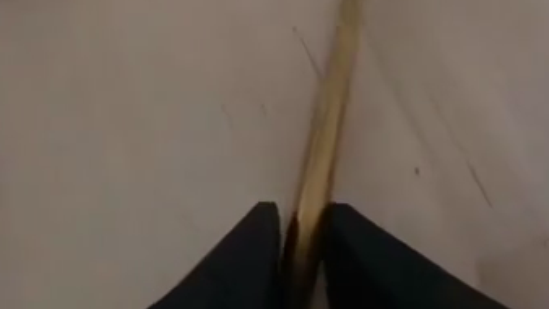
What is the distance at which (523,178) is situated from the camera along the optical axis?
100mm

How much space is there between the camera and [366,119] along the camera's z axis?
0.10 meters

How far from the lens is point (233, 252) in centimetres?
8.1

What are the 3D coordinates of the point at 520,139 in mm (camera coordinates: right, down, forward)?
(47, -3, 102)

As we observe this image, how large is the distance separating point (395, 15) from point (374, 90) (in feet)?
0.06

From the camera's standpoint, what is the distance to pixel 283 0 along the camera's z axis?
113mm

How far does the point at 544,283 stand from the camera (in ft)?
0.31

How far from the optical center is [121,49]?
114 millimetres

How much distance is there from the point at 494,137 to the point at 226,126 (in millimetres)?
52

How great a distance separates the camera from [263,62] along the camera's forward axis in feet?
0.36

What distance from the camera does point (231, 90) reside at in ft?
0.35

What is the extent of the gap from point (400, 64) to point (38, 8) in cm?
8.2

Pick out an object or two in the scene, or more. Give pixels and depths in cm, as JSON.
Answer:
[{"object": "thin gold fork", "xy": [332, 72], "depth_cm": 10.7}]

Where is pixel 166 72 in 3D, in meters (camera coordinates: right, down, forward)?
(-0.023, -0.017, 0.111)

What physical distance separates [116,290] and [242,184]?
31 millimetres
